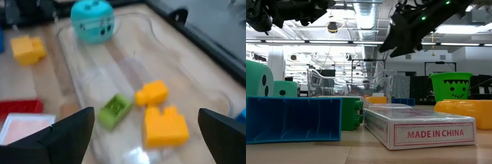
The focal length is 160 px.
How far past the fingertips, in the pointing direction, is the green brick at [114, 109]?
A: 24.2 cm
B: 42.5 cm
C: 13.7 cm
C
Need to know: does aligning with the green brick at [114, 109] require a leftward move of the jaws?
A: No
B: Yes
B
Along the approach axis only, how far from the fingertips to the smaller yellow brick at [152, 92]?
A: 16.1 cm
B: 25.6 cm
A
Give the horizontal offset in the image from the fingertips to the smaller yellow brick at [152, 92].
A: right 2.4 cm
B: left 2.4 cm
A
